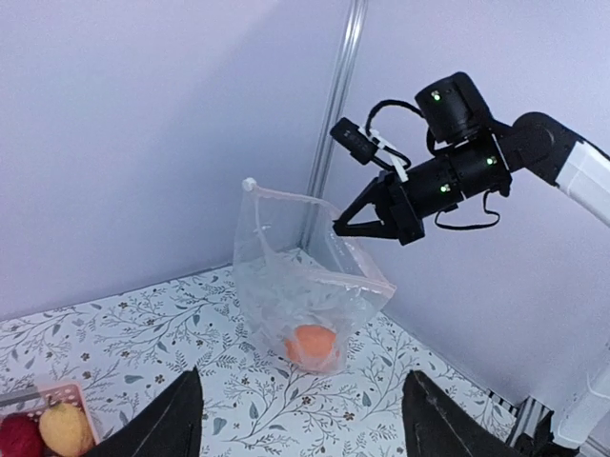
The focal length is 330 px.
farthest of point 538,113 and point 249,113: point 249,113
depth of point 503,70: 48.5 centimeters
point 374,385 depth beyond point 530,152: 28.3 centimeters
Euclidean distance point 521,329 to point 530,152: 46.9 centimeters
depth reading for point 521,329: 53.8 centimeters
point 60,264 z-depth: 49.2 centimeters
